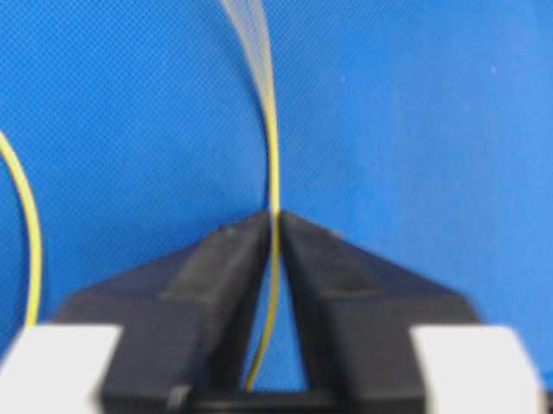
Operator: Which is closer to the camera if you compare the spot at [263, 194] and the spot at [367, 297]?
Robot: The spot at [367, 297]
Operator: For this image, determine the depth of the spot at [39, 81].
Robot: Roughly 128mm
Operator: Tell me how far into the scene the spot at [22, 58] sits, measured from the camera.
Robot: Roughly 126mm
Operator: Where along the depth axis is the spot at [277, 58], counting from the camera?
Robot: Roughly 152mm
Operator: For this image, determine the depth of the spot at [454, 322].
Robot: Roughly 72mm
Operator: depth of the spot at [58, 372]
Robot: Roughly 64mm
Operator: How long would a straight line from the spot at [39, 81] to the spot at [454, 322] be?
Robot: Roughly 105mm
